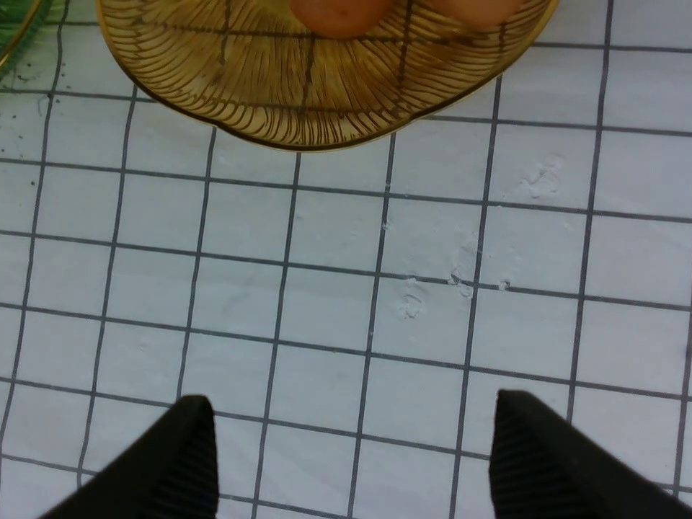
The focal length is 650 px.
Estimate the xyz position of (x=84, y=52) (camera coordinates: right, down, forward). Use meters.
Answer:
(-0.146, -0.116, 0.365)

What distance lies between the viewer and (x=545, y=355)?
309 millimetres

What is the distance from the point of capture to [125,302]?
348 mm

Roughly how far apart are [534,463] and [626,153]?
0.831 feet

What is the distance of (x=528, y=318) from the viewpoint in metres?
0.312

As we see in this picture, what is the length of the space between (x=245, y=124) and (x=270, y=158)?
0.093 feet

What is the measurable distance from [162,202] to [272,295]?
8.0cm

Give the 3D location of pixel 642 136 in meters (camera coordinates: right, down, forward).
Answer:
(0.138, -0.057, 0.311)

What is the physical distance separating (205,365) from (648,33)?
0.270 m

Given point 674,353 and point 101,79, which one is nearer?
point 674,353

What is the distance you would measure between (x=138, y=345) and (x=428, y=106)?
0.633ft

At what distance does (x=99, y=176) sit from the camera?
0.358 metres

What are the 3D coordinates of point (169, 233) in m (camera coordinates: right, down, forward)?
(-0.095, -0.014, 0.348)

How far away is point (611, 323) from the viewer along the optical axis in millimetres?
306

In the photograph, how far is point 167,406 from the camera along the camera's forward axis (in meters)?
0.339

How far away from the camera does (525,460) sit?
0.099 m

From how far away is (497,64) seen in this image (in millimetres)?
295

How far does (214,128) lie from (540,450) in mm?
291

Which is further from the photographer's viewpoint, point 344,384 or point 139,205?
point 139,205

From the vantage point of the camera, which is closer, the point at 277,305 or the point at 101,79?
the point at 277,305

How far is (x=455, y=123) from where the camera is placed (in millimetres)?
326
